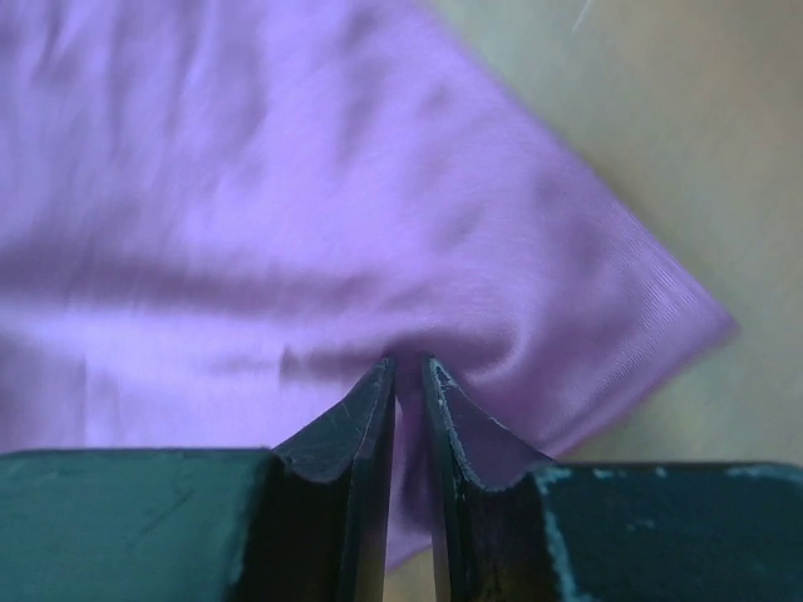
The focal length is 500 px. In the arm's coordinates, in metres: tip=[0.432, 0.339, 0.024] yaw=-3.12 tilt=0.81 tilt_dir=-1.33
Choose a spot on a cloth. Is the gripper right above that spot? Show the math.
Cloth: pixel (260, 195)
Where the gripper would land: (409, 365)
Error right in the picture ≈ -0.053 m
Error up in the picture ≈ 0.055 m
Picture right, in the arm's axes = (cos(yaw), sin(yaw)) = (cos(-3.12), sin(-3.12)) = (-1.000, -0.022)
Picture up, in the arm's axes = (-sin(yaw), cos(yaw)) = (0.022, -1.000)
Move = error right * picture right + error up * picture up = -0.053 * (-1.000, -0.022) + 0.055 * (0.022, -1.000) = (0.054, -0.054) m
New position = tip + move = (0.432, 0.339) + (0.054, -0.054) = (0.486, 0.285) m
Length of the move = sqrt(0.054^2 + (-0.054)^2) = 0.076 m
Lined up (within 0.02 m)? 0.076 >= 0.02, so no
